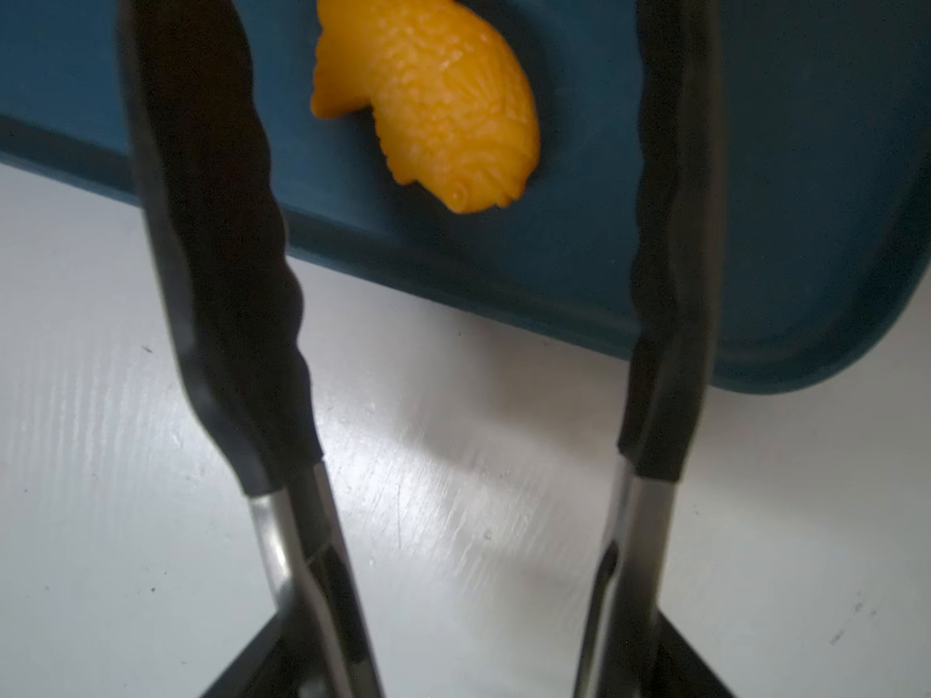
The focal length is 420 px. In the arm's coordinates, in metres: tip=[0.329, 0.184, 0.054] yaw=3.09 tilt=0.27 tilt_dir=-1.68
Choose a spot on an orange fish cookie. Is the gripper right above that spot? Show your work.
Orange fish cookie: at (415, 58)
Going straight down, the gripper lands at: (459, 504)
Gap right in the picture ≈ -0.012 m
Gap up in the picture ≈ 0.113 m
Picture right, in the arm's axes = (cos(yaw), sin(yaw)) = (cos(3.09), sin(3.09)) = (-0.999, 0.052)
Picture up, in the arm's axes = (-sin(yaw), cos(yaw)) = (-0.052, -0.999)
Move = gap right × picture right + gap up × picture up = -0.012 × (-0.999, 0.052) + 0.113 × (-0.052, -0.999) = (0.006, -0.114) m
Goal = tip + move = (0.329, 0.184) + (0.006, -0.114) = (0.335, 0.070) m
Length of the move = √(0.006² + (-0.114)²) = 0.114 m
Lined up (within 0.02 m)? 0.114 ≥ 0.02, so no
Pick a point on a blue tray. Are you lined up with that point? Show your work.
Blue tray: at (870, 89)
Going straight down, the gripper lands at: (459, 504)
Gap right in the picture ≈ 0.106 m
Gap up in the picture ≈ 0.116 m
Picture right, in the arm's axes = (cos(yaw), sin(yaw)) = (cos(3.09), sin(3.09)) = (-0.999, 0.052)
Picture up, in the arm's axes = (-sin(yaw), cos(yaw)) = (-0.052, -0.999)
Move = gap right × picture right + gap up × picture up = 0.106 × (-0.999, 0.052) + 0.116 × (-0.052, -0.999) = (-0.112, -0.110) m
Goal = tip + move = (0.329, 0.184) + (-0.112, -0.110) = (0.217, 0.074) m
Length of the move = √((-0.112)² + (-0.110)²) = 0.157 m
Lined up (within 0.02 m)? 0.157 ≥ 0.02, so no
